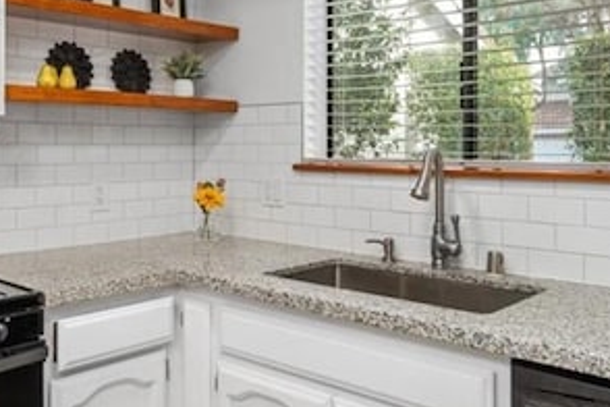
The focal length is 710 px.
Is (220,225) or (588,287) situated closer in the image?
(588,287)

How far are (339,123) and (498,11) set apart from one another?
0.72m

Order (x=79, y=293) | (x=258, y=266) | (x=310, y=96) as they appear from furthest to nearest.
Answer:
(x=310, y=96), (x=258, y=266), (x=79, y=293)

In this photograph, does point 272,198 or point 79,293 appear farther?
point 272,198

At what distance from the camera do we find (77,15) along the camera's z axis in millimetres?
2345

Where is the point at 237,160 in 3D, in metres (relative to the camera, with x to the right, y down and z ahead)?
(-0.28, -0.18, 2.91)

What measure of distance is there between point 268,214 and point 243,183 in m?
0.18

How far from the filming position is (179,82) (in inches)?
111

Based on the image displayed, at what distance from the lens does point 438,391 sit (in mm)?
1629

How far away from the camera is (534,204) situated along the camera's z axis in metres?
2.16

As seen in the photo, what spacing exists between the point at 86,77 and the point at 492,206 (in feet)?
4.83

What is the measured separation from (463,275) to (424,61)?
0.74 meters

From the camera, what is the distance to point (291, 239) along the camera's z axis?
2.75 m

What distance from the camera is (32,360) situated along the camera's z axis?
5.73ft

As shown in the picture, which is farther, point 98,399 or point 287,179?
point 287,179

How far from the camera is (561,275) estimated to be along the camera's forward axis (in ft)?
6.97

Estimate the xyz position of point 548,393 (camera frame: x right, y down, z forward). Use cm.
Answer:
(47, 36, 147)

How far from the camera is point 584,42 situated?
2.10 metres

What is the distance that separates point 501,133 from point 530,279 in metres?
0.46

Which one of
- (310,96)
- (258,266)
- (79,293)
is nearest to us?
(79,293)

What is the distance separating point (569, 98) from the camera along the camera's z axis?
84.2 inches

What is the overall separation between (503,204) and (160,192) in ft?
4.53

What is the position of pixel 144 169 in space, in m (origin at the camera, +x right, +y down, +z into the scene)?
(-0.66, -0.14, 2.84)
